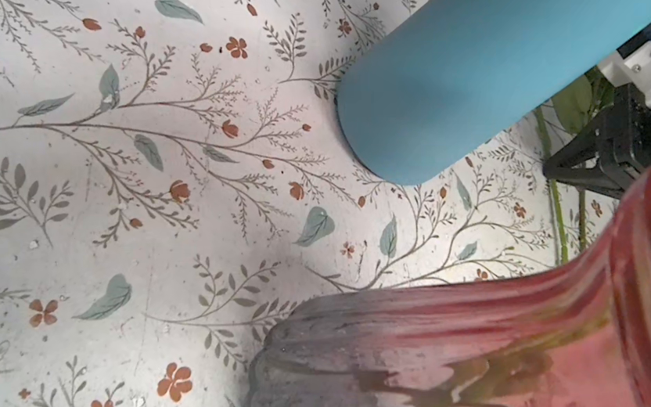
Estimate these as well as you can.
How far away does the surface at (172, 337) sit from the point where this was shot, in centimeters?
27.0 cm

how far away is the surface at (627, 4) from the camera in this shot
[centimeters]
24.4 cm

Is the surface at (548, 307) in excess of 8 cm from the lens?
yes

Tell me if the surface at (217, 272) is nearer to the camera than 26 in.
yes

